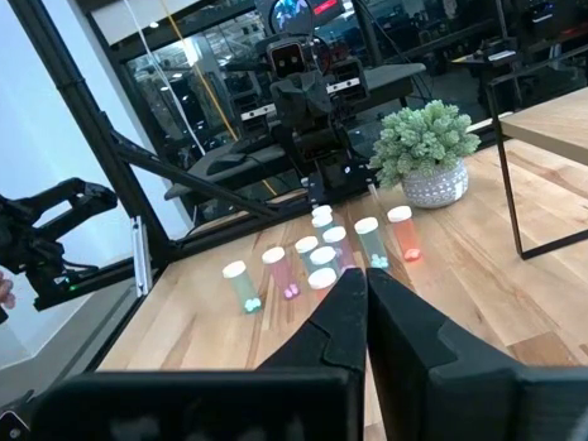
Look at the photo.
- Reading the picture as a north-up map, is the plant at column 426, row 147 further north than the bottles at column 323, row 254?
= yes
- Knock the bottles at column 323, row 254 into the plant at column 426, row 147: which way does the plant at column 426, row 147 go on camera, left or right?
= right
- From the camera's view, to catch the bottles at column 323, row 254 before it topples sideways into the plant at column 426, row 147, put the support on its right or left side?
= right
